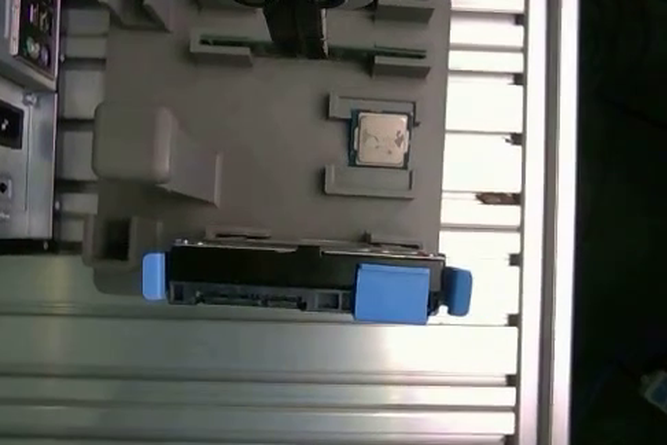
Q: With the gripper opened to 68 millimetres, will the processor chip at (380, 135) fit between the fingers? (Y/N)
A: Y
